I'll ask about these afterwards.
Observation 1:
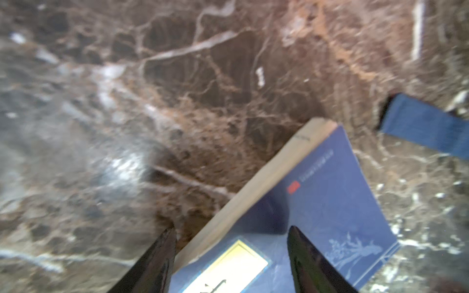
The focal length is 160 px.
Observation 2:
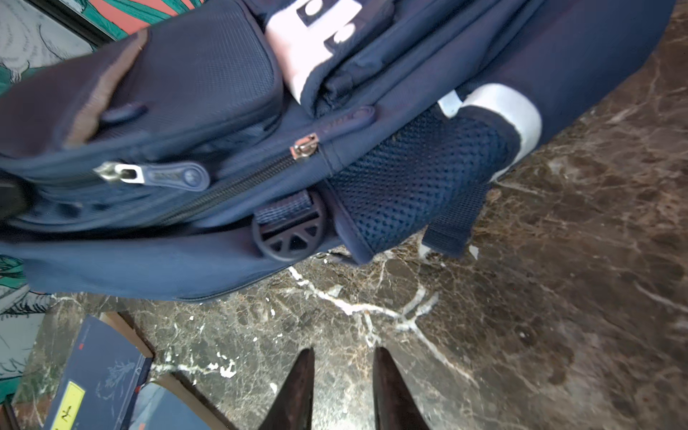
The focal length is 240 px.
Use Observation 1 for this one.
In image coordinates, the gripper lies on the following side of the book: left.
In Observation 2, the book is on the left.
